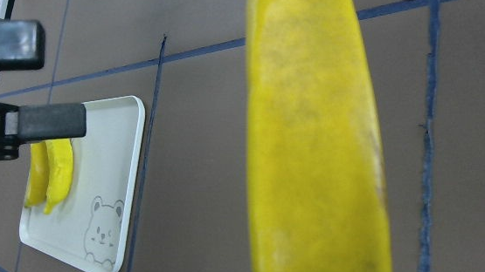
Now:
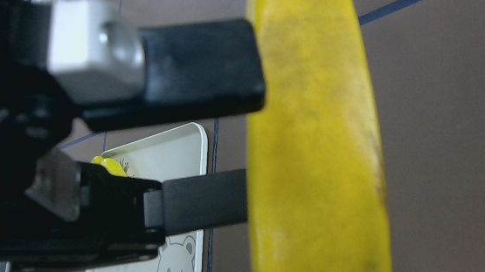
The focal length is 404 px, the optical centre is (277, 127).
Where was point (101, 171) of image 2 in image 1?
moved
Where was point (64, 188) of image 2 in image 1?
moved
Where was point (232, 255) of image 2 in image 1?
[154, 223]
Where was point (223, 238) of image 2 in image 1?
[149, 206]
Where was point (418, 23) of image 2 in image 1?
hidden
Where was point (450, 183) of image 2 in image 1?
hidden
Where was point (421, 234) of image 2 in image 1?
hidden
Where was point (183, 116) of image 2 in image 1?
moved
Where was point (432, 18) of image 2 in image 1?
hidden
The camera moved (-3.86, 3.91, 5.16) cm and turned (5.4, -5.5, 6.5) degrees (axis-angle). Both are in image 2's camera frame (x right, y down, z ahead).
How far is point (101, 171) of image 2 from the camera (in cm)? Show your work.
In image 1: it moved, so can't triangulate
Estimated depth ≈ 14.4 cm
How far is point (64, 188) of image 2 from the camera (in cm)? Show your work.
In image 1: it moved, so can't triangulate
Estimated depth ≈ 12.4 cm
